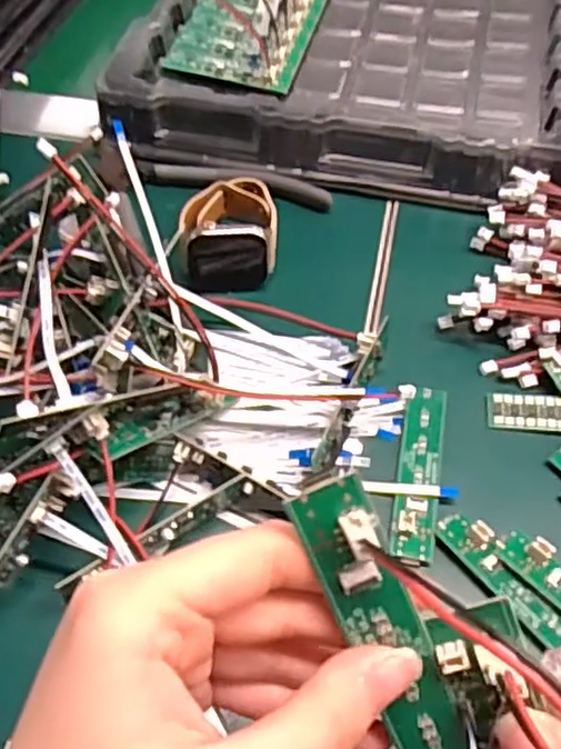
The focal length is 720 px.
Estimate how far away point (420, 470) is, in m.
0.307
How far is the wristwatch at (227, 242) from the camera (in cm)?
38.0
